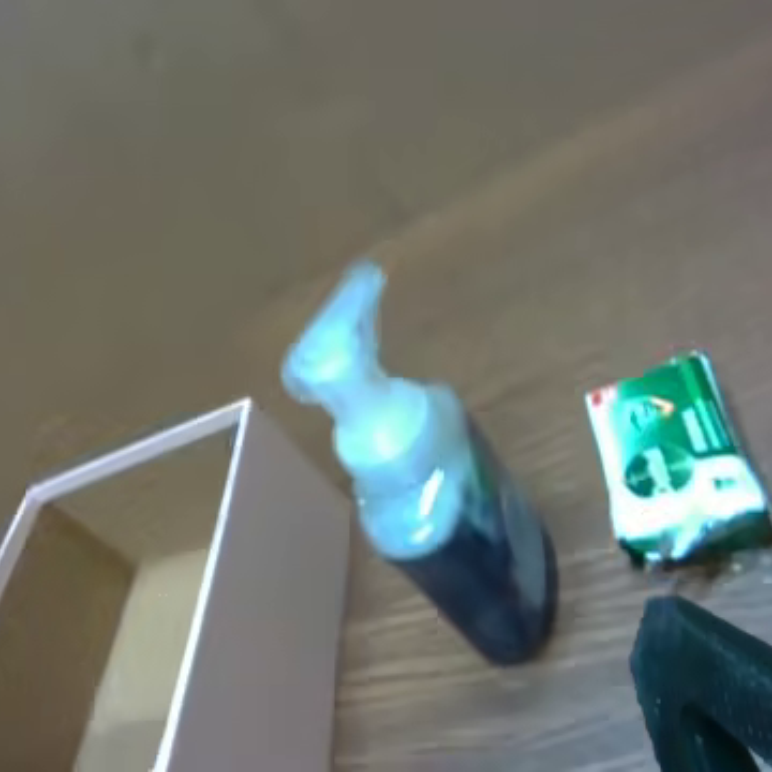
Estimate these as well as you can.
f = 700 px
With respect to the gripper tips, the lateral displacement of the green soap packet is 6.2 in to the right.
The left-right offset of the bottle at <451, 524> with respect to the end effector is 2.2 in to the right.
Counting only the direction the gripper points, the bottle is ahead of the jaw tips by 5.5 in.
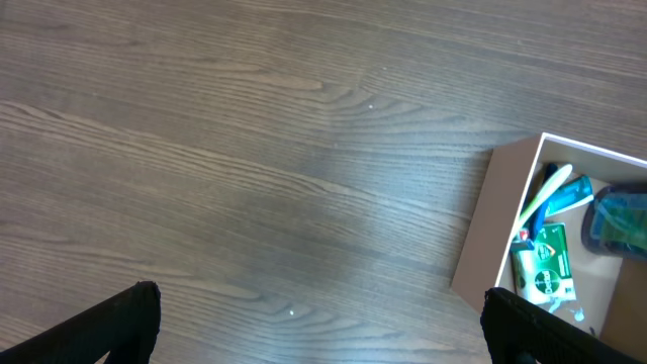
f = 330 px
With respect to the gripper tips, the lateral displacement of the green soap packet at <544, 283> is 9.9 in to the right.
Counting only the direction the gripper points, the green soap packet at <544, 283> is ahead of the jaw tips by 8.4 in.
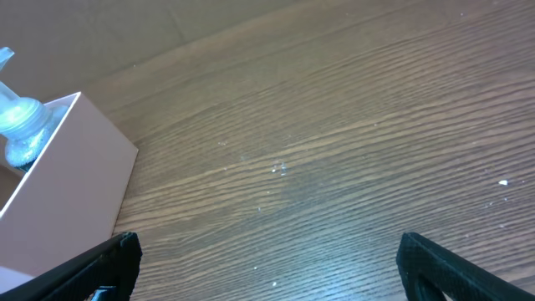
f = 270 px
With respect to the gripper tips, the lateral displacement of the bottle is 8.8 in to the left.
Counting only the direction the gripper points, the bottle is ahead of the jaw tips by 6.6 in.
